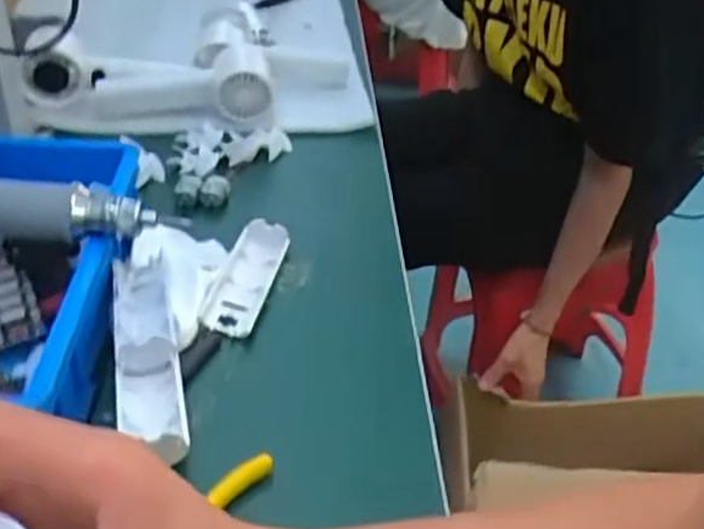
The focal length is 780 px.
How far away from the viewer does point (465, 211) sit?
1138 millimetres

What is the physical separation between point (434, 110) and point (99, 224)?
2.246 ft

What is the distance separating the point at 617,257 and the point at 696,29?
317mm

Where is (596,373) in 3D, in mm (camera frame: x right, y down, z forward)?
(497, 221, 1573)

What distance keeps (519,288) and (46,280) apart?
0.776 metres

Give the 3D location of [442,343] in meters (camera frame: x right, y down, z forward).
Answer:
(0.167, 0.146, 1.437)

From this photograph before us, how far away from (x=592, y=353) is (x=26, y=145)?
1250 millimetres

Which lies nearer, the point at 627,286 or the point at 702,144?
the point at 702,144

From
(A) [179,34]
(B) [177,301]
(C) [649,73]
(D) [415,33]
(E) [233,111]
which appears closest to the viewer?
(B) [177,301]

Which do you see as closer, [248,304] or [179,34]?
[248,304]

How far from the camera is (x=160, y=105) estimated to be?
2.402ft

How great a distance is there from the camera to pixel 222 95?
28.07 inches

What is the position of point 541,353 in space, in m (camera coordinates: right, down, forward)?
(0.260, 0.122, 1.065)

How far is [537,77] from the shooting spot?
3.155ft

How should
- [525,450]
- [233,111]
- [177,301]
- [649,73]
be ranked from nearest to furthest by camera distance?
[177,301]
[233,111]
[649,73]
[525,450]

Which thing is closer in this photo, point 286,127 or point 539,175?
point 286,127

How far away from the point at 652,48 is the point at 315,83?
43.4 cm

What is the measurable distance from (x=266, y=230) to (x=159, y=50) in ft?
2.561

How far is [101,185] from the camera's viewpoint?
0.562 meters

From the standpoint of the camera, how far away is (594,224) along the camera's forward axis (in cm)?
94.8

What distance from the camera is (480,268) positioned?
1233 mm

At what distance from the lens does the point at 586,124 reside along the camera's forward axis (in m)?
1.012

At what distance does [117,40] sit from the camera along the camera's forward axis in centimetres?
125.7
